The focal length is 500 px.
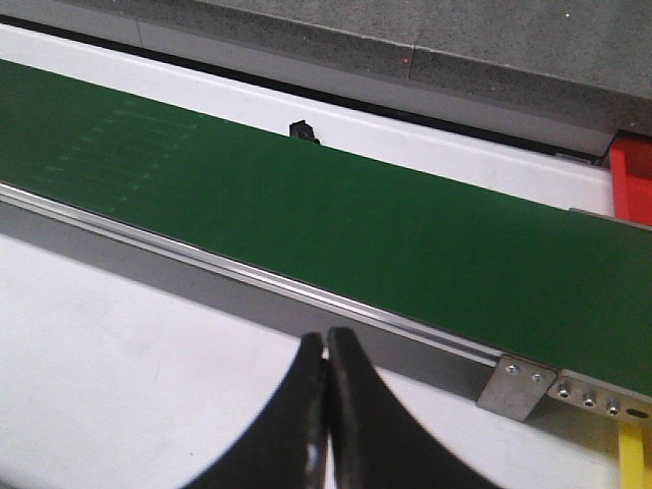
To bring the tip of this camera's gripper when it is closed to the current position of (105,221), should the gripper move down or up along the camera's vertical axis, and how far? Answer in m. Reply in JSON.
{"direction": "up", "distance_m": 0.040}

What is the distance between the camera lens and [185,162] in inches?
16.56

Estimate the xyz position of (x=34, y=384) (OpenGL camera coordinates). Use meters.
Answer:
(-0.203, -0.106, -0.355)

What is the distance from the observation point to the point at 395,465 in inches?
2.51

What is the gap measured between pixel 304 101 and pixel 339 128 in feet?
0.225

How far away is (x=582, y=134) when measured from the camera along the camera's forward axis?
53.5 centimetres

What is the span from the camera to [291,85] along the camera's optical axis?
623 millimetres

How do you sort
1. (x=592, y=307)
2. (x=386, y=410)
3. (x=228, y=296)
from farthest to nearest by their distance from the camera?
(x=228, y=296)
(x=592, y=307)
(x=386, y=410)

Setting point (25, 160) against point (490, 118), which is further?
point (490, 118)

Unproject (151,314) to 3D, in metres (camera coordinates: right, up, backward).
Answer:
(-0.135, -0.064, -0.397)

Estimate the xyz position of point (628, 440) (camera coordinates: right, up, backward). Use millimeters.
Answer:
(190, -129, -315)

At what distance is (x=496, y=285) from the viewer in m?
0.343

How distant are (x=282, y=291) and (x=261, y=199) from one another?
0.272 ft

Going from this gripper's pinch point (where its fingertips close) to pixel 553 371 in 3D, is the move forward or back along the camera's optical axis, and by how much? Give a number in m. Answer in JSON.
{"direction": "forward", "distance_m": 0.186}

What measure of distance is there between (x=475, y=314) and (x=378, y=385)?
25.7 centimetres

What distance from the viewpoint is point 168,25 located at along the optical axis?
2.036 ft

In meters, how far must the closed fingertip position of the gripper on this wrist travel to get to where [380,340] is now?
0.265

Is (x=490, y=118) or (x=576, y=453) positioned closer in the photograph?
(x=576, y=453)

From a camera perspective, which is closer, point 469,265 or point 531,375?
point 531,375

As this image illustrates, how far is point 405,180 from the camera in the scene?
1.361 feet

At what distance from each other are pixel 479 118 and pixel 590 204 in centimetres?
14.7

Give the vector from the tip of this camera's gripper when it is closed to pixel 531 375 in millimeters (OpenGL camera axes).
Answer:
(125, -56, -195)

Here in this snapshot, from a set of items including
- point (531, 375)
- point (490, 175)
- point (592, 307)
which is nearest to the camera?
point (531, 375)

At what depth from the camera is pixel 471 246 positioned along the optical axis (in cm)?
36.8

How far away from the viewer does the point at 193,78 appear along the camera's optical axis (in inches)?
25.23

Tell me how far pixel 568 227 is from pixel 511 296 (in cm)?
9.1

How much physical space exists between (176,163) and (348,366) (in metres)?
0.359
